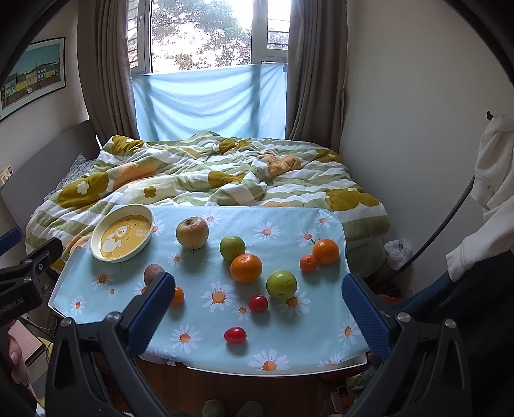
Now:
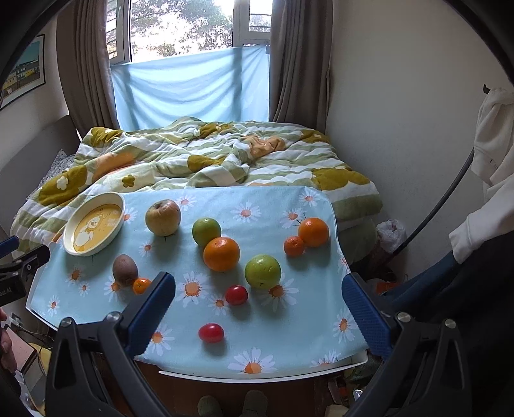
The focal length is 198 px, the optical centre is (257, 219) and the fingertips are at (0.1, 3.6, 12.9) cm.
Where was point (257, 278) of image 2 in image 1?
[277, 289]
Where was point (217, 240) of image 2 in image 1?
[243, 256]
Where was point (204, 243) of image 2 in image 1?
[231, 258]
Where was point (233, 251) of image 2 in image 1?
[256, 266]
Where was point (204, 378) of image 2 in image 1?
[227, 373]
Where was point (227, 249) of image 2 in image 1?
[252, 264]
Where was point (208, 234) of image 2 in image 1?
[235, 251]
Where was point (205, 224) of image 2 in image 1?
[232, 241]
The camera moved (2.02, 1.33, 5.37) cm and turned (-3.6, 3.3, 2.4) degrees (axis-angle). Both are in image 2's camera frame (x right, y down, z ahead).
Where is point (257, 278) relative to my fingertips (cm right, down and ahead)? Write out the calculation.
Match in image 1: (277, 289)
Lens distortion: too large to triangulate
Estimated depth ≈ 27.9 cm
Right of the camera ≈ 0.0 cm
Down from the camera ≈ 8.6 cm
Offset = (right, down, depth) − fingertips = (0.0, 8.6, 27.9) − (0.1, 3.6, 12.9) = (-0.1, 5.0, 15.0) cm
Between the fingers? no
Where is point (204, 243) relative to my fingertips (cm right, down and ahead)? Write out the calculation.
Match in image 1: (231, 258)
Lens distortion: too large to triangulate
Estimated depth ≈ 34.2 cm
Right of the camera ≈ -9.4 cm
Down from the camera ≈ 4.4 cm
Offset = (right, down, depth) − fingertips = (-9.4, 4.4, 34.2) − (0.1, 3.6, 12.9) = (-9.5, 0.8, 21.3) cm
Between the fingers? no
